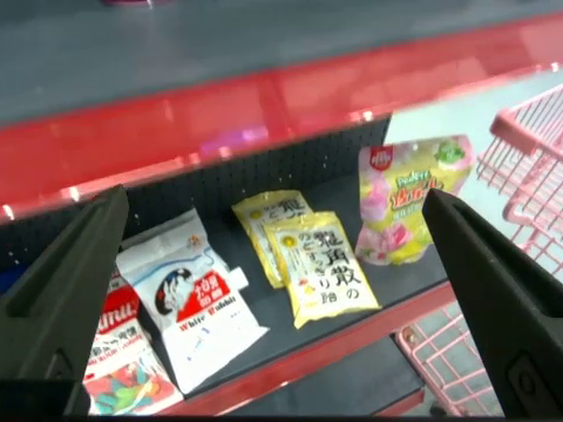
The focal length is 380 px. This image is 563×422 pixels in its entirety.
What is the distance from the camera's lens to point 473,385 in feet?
3.213

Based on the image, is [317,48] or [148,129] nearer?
[148,129]

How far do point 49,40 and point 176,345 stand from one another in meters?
0.385

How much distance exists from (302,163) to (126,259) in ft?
1.173

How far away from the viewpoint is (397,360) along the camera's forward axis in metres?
0.950

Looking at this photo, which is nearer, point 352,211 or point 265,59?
point 265,59

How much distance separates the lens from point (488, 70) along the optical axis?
27.6 centimetres

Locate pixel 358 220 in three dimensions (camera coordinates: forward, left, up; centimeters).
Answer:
(70.6, -13.5, -1.9)

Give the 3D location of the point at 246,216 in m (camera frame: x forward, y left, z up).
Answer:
(0.672, 0.063, -0.011)

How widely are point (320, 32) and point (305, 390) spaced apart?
2.710 ft

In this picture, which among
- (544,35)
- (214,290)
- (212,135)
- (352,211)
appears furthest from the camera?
(352,211)

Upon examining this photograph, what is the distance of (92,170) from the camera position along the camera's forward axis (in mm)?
183

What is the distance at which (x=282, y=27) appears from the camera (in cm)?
24.8

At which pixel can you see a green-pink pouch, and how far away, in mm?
[408,201], 579 mm

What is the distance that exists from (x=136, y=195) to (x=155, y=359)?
24.9cm

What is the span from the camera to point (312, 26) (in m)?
0.249

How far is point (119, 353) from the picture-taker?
0.469 meters

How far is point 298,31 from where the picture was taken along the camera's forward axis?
242mm
